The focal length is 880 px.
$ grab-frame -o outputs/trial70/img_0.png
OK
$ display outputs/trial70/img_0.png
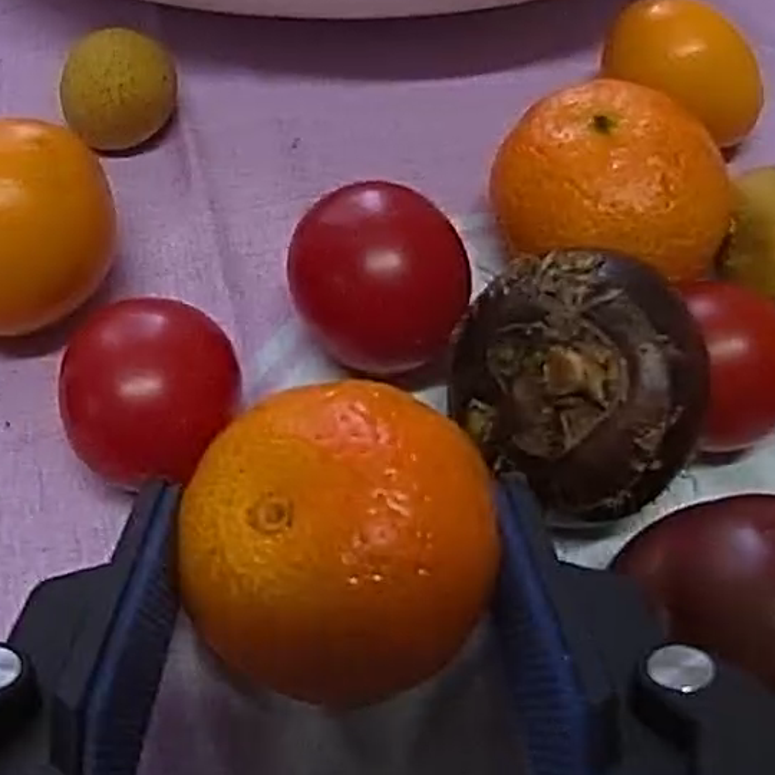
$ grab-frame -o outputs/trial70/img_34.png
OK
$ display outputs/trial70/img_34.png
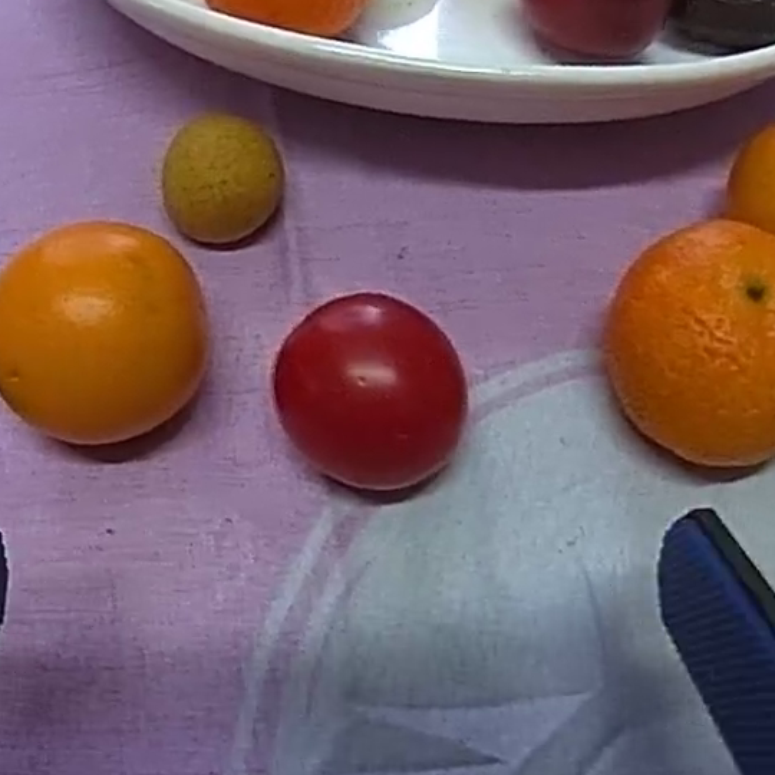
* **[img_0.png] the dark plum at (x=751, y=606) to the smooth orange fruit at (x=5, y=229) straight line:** 12.1 centimetres.
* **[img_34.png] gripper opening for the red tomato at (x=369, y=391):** 3.0 centimetres.
